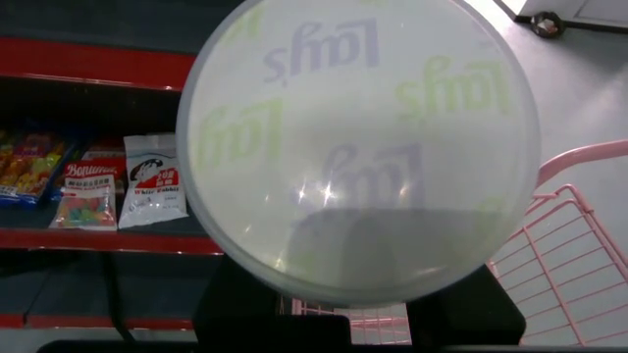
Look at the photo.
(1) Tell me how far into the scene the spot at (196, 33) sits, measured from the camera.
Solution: around 0.379 m
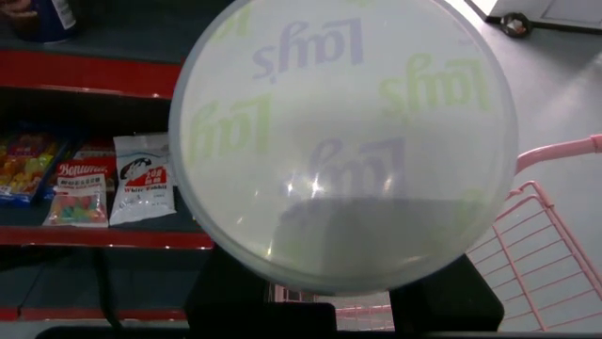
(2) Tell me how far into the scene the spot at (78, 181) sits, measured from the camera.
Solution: around 0.682 m
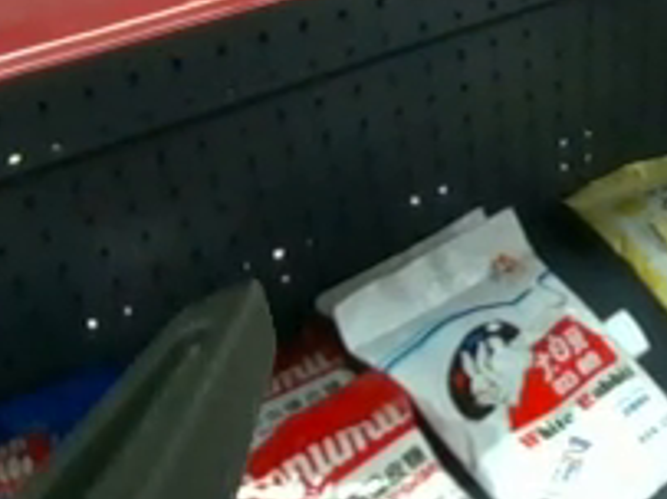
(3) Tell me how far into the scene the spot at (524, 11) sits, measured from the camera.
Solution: around 0.716 m
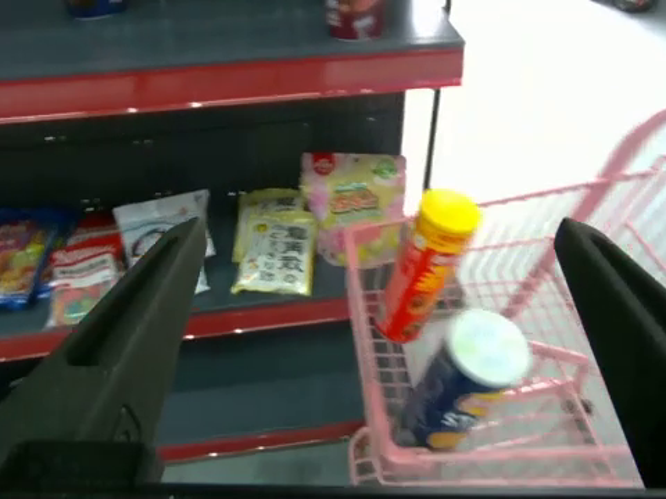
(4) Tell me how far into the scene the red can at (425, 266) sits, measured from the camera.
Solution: around 0.486 m
